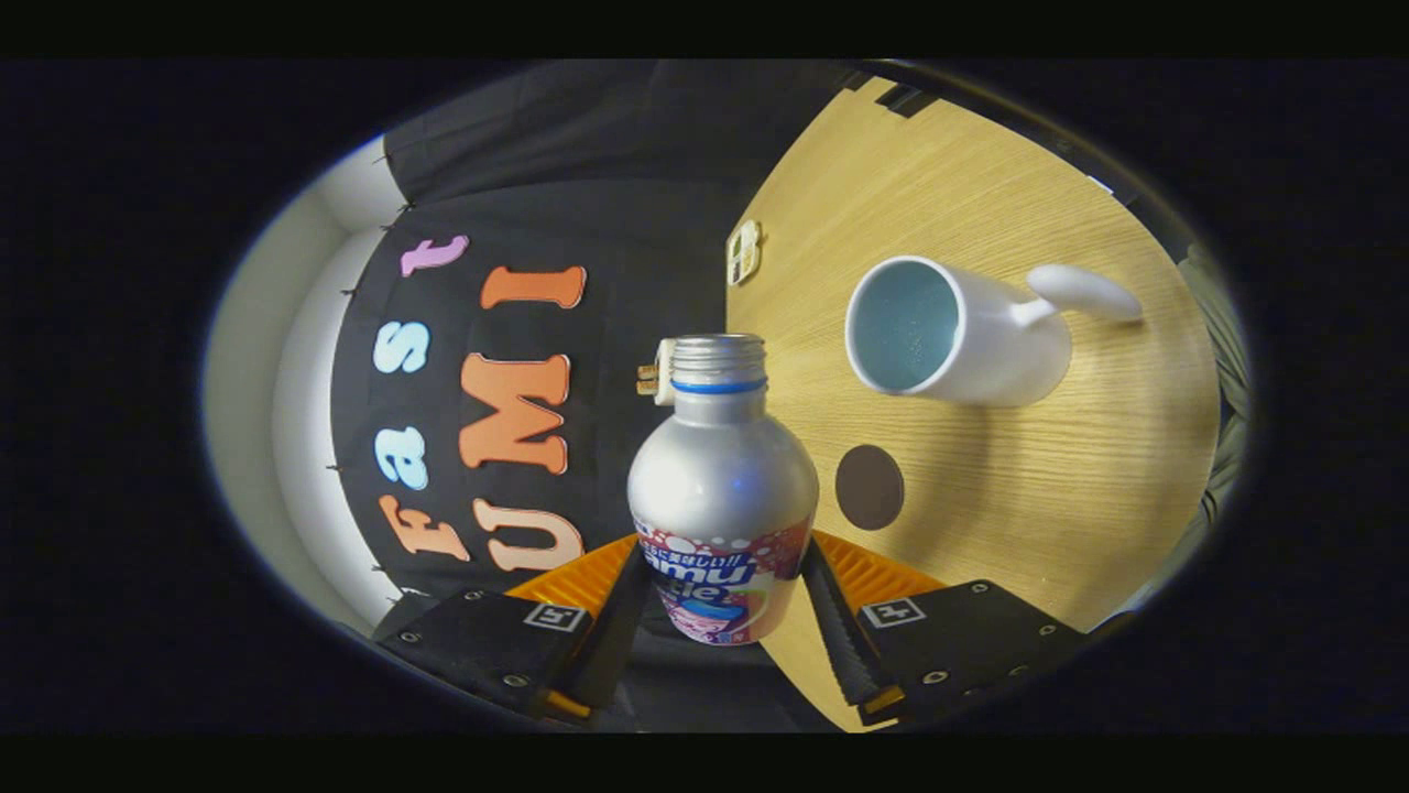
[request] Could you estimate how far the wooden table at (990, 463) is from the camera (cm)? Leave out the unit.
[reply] 13.6
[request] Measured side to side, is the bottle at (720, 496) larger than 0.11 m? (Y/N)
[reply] N
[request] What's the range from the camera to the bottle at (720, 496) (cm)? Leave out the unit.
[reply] 9.5
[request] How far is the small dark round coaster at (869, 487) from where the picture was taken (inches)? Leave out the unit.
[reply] 9.1
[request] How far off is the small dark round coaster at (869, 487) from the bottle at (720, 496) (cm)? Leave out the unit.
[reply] 17.8
